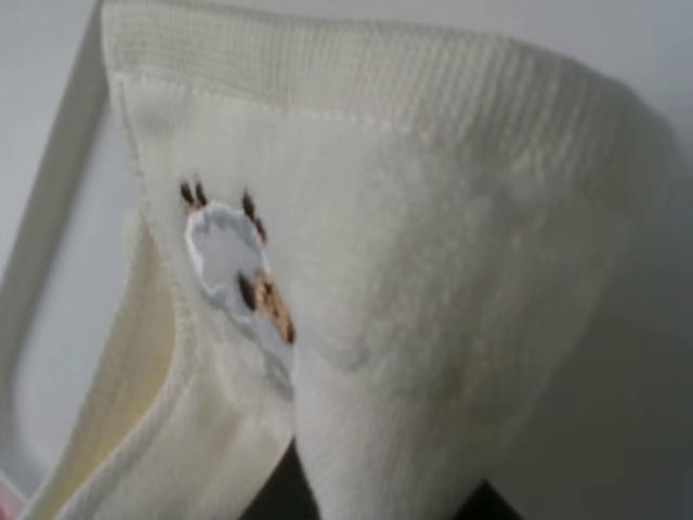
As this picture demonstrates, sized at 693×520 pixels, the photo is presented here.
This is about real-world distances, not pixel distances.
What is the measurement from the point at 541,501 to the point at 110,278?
164 mm

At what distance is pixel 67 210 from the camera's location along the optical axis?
25.5cm

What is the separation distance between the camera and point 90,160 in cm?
25.1

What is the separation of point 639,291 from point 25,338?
22.4cm

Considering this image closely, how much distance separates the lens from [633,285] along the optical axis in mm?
156

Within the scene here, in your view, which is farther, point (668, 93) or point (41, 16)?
point (41, 16)

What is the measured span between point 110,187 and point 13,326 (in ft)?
0.242

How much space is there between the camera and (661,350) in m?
0.154

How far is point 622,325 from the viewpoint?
157 millimetres

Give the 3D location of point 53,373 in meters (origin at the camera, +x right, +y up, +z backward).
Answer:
(-0.113, -0.042, -0.254)

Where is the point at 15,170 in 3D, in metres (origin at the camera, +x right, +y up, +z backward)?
(-0.135, 0.037, -0.270)

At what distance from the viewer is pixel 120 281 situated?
0.240m

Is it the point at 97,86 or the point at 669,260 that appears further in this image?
the point at 97,86

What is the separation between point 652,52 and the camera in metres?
0.155

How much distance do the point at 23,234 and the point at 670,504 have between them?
0.799 feet

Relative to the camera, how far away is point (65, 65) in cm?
25.8

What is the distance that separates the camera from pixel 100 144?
0.248 meters

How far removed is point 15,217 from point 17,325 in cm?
4.4

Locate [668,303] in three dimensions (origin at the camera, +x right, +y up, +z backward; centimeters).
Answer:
(7.4, -1.0, -15.3)

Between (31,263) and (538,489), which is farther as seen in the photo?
(31,263)

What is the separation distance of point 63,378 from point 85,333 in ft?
0.065
